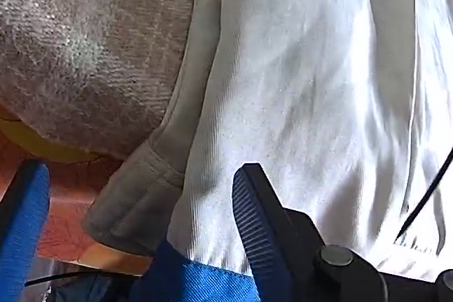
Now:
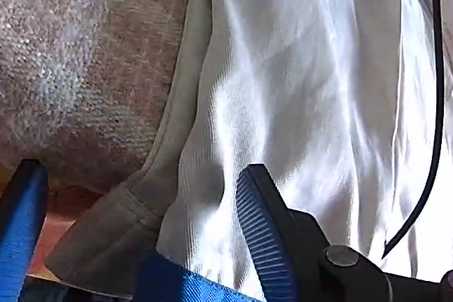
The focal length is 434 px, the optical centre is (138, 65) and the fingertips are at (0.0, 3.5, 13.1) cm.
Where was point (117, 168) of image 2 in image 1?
[137, 126]
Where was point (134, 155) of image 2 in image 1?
[152, 112]
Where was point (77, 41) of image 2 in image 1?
[96, 16]
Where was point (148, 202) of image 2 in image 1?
[169, 158]
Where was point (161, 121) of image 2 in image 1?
[175, 83]
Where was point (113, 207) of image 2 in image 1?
[137, 165]
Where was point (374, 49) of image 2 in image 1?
[388, 35]
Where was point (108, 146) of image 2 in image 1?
[128, 104]
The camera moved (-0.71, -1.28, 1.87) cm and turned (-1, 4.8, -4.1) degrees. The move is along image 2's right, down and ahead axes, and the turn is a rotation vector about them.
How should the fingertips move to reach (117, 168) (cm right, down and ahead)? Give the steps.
Match in image 1: (137, 126)
Lens distortion: small
Without the rotation = (137, 126) rotated by (1, -4.8, 4.1) degrees = (97, 117)
Parallax in y = 117 - 168 = -51 px
Pixels from centre = 117 - 65 = 52 px
Depth = (focal length * move down - pixels from centre * move ahead) / parallax = (434 * (-1.28) - 52 * 1.87) / (-51) = (-555.52 - 97.24) / (-51) = -652.76 / (-51) = 12.8 cm
Right of the camera = (x - centre x) * depth / focal length = (117 - 138) * 12.8 / 434 = -0.6 cm
Down from the camera = (y - centre y) * depth / focal length = (168 - 65) * 12.8 / 434 = 3.0 cm
Offset = (right, down, depth) - fingertips = (-0.6, 3.0, 12.8) - (0.0, 3.5, 13.1) = (-0.6, -0.5, -0.3) cm
Between the fingers? yes
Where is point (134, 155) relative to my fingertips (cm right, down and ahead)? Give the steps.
Match in image 1: (152, 112)
Lens distortion: small
Without the rotation = (152, 112) rotated by (1, -4.8, 4.1) degrees = (113, 104)
Parallax in y = 104 - 155 = -51 px
Pixels from centre = 104 - 65 = 39 px
Depth = (focal length * move down - pixels from centre * move ahead) / parallax = (434 * (-1.28) - 39 * 1.87) / (-51) = (-555.52 - 72.93) / (-51) = -628.45 / (-51) = 12.3 cm
Right of the camera = (x - centre x) * depth / focal length = (134 - 138) * 12.3 / 434 = -0.1 cm
Down from the camera = (y - centre y) * depth / focal length = (155 - 65) * 12.3 / 434 = 2.6 cm
Offset = (right, down, depth) - fingertips = (-0.1, 2.6, 12.3) - (0.0, 3.5, 13.1) = (-0.1, -0.9, -0.8) cm
Between the fingers? maybe
